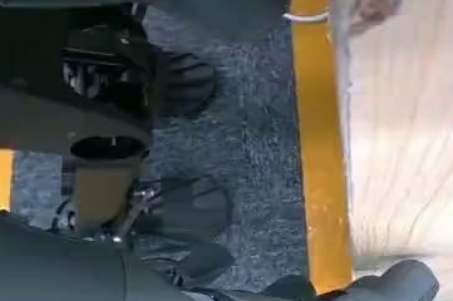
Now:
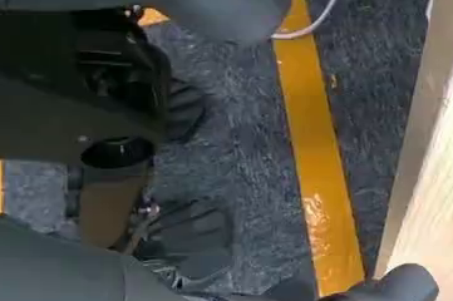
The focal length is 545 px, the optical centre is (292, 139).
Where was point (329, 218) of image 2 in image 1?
[328, 207]
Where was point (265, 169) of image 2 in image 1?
[269, 153]
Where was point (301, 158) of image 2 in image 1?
[306, 146]
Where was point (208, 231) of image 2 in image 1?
[208, 209]
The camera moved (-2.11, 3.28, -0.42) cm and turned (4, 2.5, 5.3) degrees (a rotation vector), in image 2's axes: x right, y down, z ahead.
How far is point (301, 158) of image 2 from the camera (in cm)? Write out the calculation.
Match in image 1: (306, 146)
Lens distortion: small
Without the rotation = (306, 146) rotated by (-4, -2.5, -5.3) degrees = (285, 184)
Disparity in y = 184 - 158 = 26 px
Pixels from centre = 184 - 139 = 45 px
Depth = (focal length * move down - pixels from centre * move ahead) / disparity = (545 * 3.28 - 45 * (-0.42)) / 26 = (1787.6 - (-18.9)) / 26 = 1806.5 / 26 = 69.5 cm
